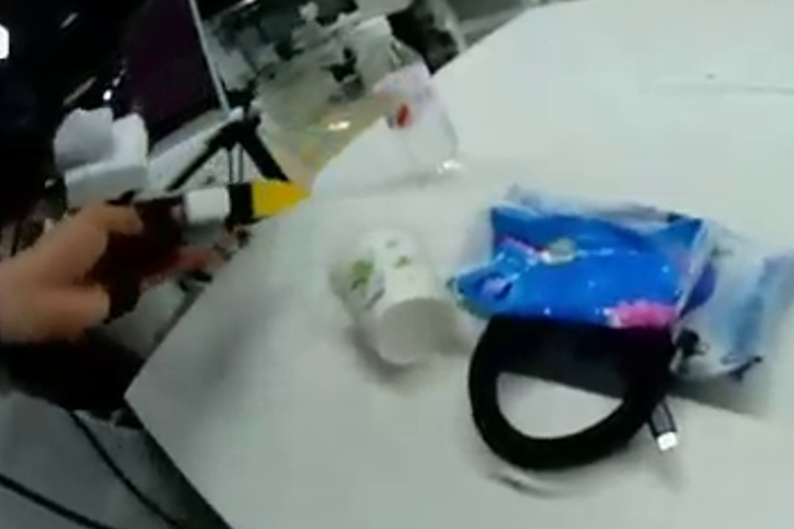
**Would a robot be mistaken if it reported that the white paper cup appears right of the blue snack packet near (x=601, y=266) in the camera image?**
Yes.

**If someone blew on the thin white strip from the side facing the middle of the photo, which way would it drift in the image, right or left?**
Right.

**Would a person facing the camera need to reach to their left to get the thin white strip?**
Yes.

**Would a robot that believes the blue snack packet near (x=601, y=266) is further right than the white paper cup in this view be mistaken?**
No.

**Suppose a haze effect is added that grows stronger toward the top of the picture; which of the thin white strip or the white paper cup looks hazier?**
The thin white strip.

